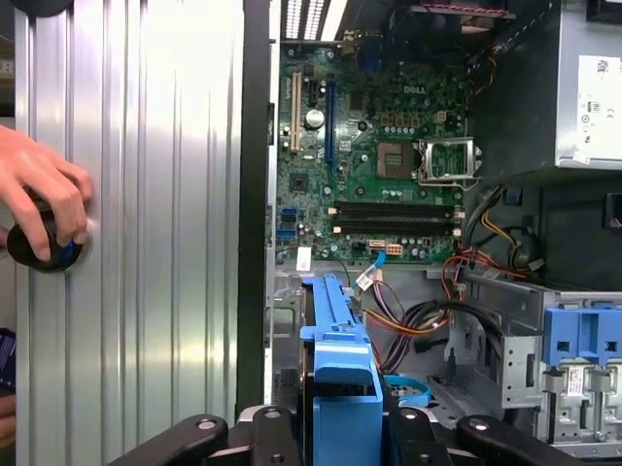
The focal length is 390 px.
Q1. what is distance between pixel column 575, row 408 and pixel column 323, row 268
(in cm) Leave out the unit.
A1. 26.8

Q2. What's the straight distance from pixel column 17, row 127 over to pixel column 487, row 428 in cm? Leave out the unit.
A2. 52.5

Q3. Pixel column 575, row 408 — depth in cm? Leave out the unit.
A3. 32.4

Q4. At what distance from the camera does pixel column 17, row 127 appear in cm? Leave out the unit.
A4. 42.4

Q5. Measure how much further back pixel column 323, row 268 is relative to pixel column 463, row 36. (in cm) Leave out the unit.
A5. 10.6

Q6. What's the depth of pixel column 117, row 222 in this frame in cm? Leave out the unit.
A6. 43.9

